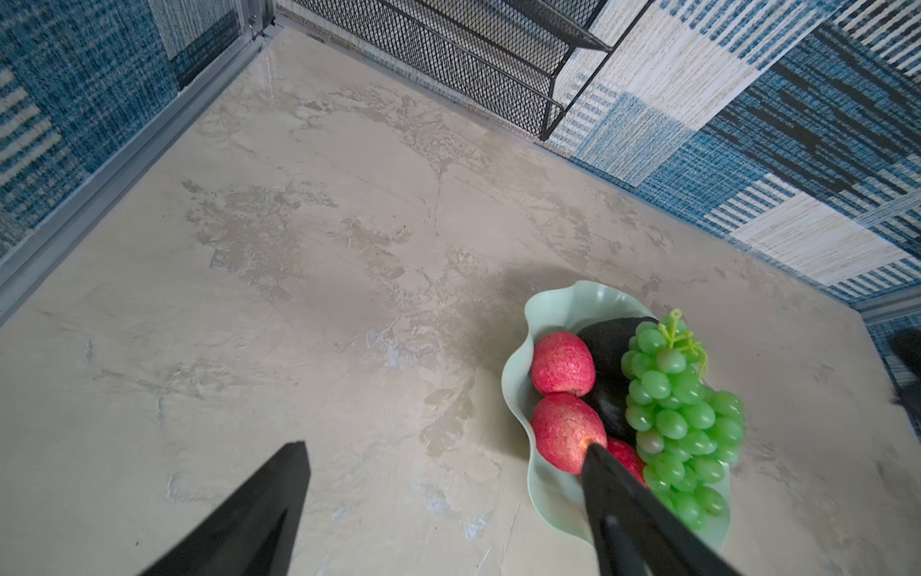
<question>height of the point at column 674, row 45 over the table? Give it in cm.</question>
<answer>16.7</answer>
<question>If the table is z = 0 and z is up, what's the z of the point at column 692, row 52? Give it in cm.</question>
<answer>17.0</answer>
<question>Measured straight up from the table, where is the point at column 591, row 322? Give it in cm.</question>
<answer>4.7</answer>
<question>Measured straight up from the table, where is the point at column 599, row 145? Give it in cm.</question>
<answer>2.3</answer>
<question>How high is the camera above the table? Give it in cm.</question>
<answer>29.1</answer>
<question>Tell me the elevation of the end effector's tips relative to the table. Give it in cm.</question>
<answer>19.0</answer>
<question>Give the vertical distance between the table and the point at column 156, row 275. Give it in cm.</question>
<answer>0.0</answer>
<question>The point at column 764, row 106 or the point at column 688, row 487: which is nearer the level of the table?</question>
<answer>point at column 688, row 487</answer>
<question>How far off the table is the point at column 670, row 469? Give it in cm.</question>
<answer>8.1</answer>
